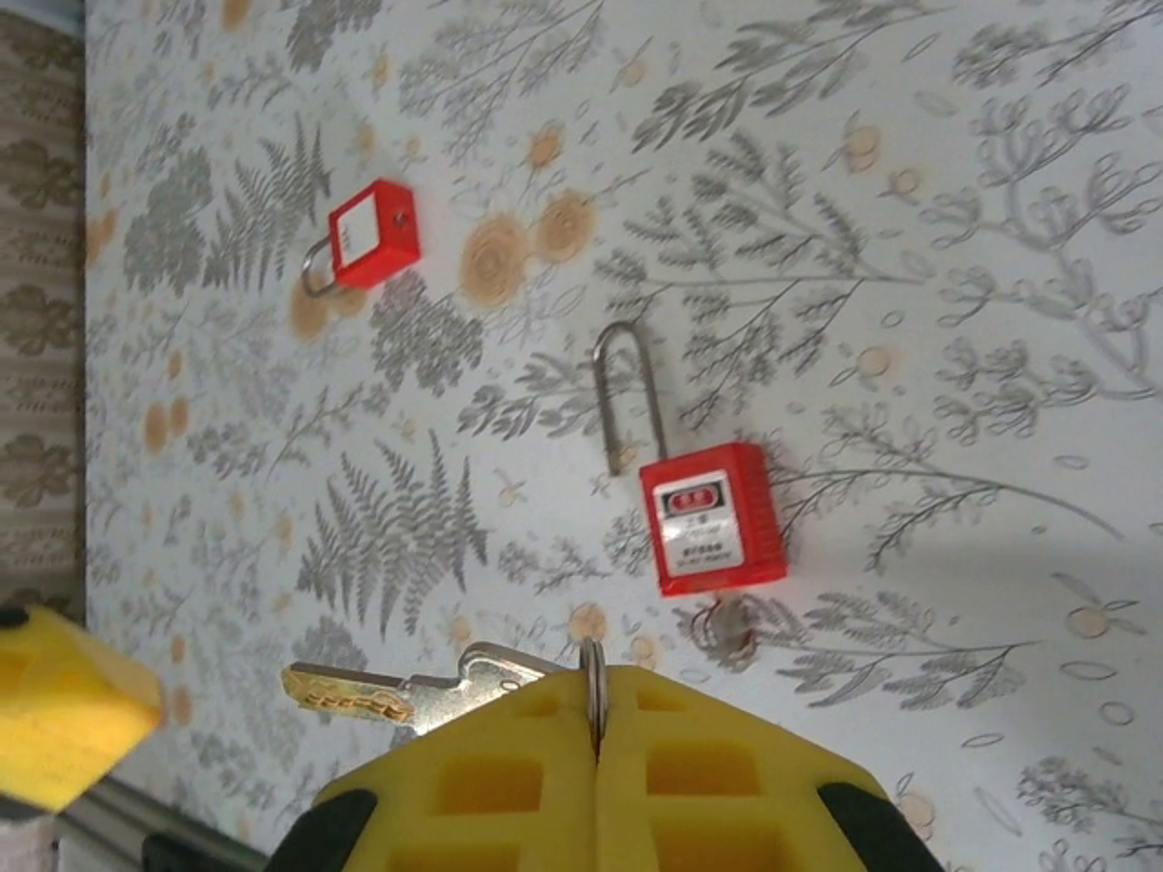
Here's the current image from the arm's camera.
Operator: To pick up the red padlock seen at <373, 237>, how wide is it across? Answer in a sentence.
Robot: The true width of the red padlock seen at <373, 237> is 0.042 metres.
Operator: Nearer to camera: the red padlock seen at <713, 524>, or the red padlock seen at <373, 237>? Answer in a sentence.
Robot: Comparing the red padlock seen at <713, 524> and the red padlock seen at <373, 237>, the smaller distance from the camera belongs to the red padlock seen at <713, 524>.
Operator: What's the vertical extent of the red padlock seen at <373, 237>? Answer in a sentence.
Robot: The red padlock seen at <373, 237> rises 0.021 metres from the tabletop.
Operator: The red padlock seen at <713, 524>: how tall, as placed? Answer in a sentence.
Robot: In this pose, the height of the red padlock seen at <713, 524> is 0.021 metres.
